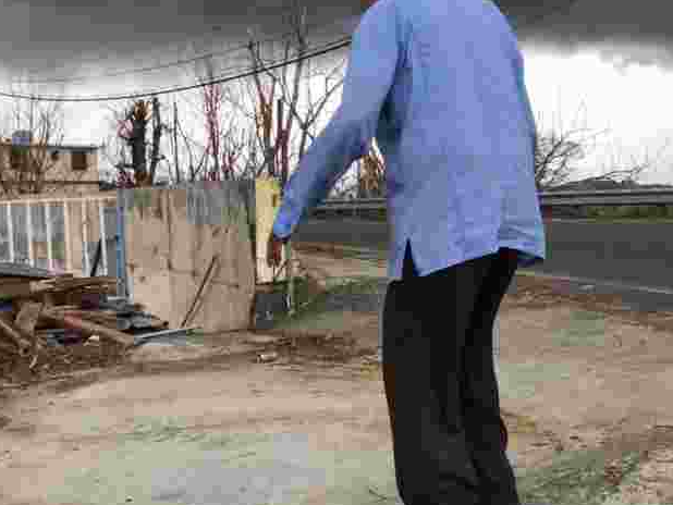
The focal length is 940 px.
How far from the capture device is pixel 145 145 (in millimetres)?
27169

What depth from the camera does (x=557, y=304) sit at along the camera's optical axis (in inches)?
352

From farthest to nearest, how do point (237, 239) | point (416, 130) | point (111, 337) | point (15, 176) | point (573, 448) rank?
point (15, 176), point (237, 239), point (111, 337), point (573, 448), point (416, 130)

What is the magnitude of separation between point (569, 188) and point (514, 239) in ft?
71.8

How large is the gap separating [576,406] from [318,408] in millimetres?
1318

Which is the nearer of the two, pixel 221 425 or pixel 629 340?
pixel 221 425

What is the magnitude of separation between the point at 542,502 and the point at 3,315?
598cm

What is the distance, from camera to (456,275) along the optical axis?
2.52 meters

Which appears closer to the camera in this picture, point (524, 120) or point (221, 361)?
point (524, 120)

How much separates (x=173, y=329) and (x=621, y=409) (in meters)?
5.86

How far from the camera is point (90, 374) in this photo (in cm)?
643

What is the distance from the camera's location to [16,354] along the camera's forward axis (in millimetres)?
7142

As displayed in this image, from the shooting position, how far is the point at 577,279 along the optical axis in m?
11.2

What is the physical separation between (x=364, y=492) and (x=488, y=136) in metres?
1.42

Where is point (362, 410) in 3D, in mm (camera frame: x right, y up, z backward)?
(128, -793, -4738)

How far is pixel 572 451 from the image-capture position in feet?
12.6

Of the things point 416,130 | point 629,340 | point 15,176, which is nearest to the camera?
point 416,130

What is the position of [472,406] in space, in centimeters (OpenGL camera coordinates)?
(39, -45, -276)

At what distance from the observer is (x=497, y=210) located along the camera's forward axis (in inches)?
101

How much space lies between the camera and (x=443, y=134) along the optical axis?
254cm

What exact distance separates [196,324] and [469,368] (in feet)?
25.7

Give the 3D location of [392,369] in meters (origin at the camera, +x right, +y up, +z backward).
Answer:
(0.15, -0.32, -2.59)

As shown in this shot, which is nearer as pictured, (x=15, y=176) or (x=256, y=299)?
(x=256, y=299)
